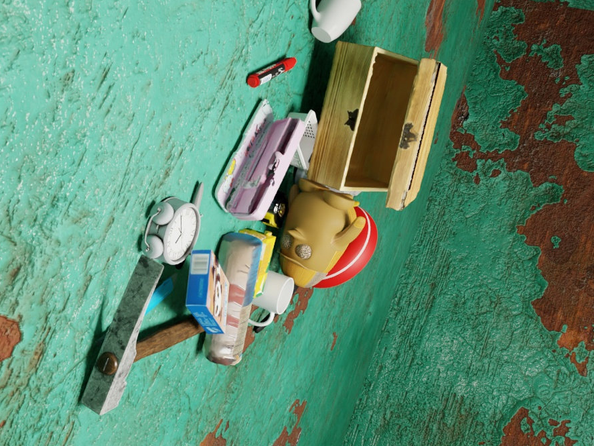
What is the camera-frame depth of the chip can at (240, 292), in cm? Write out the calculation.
Edge pixels: (242, 233), (220, 364)
True size across the view: about 23.5 cm
Apparent size = sqrt((242 - 220)^2 + (364 - 233)^2) = 133 px
Focal length: about 610 px
Distance from the camera = focal length * true size / apparent size = 610 * 23.5 / 133 = 107.8 cm
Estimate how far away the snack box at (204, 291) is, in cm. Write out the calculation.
Edge pixels: (211, 250), (204, 330)
True size across the view: about 12.3 cm
Apparent size = sqrt((211 - 204)^2 + (330 - 250)^2) = 80 px
Distance from the camera = focal length * true size / apparent size = 610 * 12.3 / 80 = 93.8 cm
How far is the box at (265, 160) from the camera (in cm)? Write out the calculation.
Edge pixels: (291, 117), (237, 219)
True size across the view: about 19.3 cm
Apparent size = sqrt((291 - 237)^2 + (219 - 117)^2) = 115 px
Distance from the camera = focal length * true size / apparent size = 610 * 19.3 / 115 = 102.4 cm
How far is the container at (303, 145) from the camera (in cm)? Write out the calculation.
Edge pixels: (302, 112), (305, 172)
True size across the view: about 11.7 cm
Apparent size = sqrt((305 - 302)^2 + (172 - 112)^2) = 60 px
Distance from the camera = focal length * true size / apparent size = 610 * 11.7 / 60 = 119.0 cm
